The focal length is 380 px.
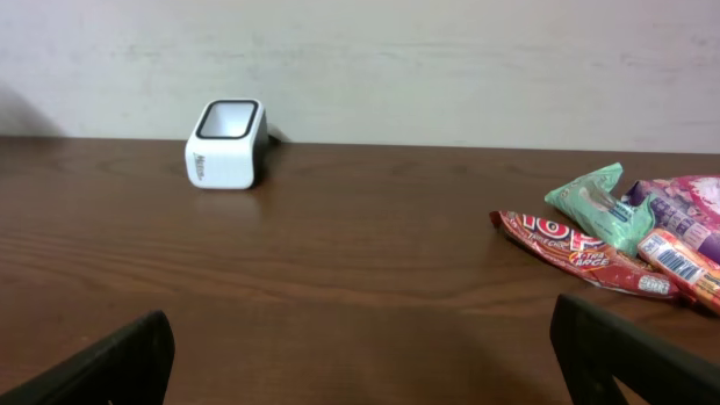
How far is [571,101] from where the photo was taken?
1.832 feet

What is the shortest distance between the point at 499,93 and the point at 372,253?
340mm

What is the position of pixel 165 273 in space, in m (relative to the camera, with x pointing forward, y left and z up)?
(0.355, 0.186, -0.068)

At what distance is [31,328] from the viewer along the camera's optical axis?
0.298m

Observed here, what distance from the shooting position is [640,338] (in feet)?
0.230

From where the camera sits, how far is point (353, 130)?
0.607 meters

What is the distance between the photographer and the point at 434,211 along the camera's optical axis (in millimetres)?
448

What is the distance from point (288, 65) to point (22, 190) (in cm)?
40.1

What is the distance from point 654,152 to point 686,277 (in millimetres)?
378

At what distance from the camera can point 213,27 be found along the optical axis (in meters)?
0.540

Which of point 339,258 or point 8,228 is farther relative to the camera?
point 8,228

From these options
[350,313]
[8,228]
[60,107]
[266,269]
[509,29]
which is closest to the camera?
[350,313]

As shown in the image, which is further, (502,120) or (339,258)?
(502,120)

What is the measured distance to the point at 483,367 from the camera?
27.3cm

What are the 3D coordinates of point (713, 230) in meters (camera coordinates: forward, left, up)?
(0.332, -0.307, -0.024)

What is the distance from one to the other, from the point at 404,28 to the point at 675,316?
0.442 meters

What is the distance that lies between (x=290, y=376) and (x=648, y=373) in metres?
0.241

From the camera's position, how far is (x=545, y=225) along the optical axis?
1.236ft

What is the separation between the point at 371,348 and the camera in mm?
285

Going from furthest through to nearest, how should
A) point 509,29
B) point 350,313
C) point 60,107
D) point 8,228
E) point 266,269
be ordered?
point 60,107
point 509,29
point 8,228
point 266,269
point 350,313

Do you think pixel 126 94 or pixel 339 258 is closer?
pixel 339 258

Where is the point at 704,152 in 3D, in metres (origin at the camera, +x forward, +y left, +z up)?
(0.586, -0.530, 0.077)

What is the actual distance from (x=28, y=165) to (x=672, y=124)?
0.976 meters
